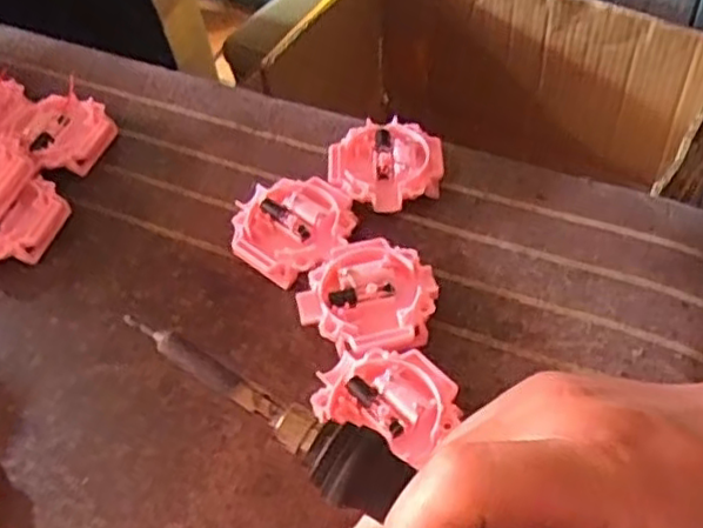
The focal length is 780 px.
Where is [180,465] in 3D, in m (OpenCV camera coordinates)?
(-0.063, 0.074, 0.289)

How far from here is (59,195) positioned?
0.371 m

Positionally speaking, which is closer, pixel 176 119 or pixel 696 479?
pixel 696 479

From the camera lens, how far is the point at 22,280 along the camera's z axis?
353 mm

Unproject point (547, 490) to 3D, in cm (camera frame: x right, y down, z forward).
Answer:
(4.7, 5.5, 18.6)

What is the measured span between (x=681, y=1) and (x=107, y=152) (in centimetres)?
109.7

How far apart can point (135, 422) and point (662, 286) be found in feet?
0.712

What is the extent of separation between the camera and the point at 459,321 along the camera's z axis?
316mm

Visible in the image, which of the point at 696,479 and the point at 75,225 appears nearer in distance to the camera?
the point at 696,479

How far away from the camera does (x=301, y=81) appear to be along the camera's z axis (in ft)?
3.302

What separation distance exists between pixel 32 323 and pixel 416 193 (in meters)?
0.175

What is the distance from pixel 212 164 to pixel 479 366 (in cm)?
17.3

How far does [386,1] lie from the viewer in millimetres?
851

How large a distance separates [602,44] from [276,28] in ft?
1.519

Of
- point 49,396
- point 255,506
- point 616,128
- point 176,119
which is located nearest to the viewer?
point 255,506

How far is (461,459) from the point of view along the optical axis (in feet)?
0.623

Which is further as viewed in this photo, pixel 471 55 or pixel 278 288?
pixel 471 55

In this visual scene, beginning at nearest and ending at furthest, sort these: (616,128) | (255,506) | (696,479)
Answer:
1. (696,479)
2. (255,506)
3. (616,128)

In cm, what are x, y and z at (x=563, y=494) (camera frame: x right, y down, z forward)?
(5.1, 5.6, 18.6)

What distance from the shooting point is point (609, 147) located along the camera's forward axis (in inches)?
33.09

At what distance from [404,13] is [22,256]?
1.982 feet

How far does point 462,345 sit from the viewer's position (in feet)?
1.013

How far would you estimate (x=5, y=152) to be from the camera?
1.195 feet
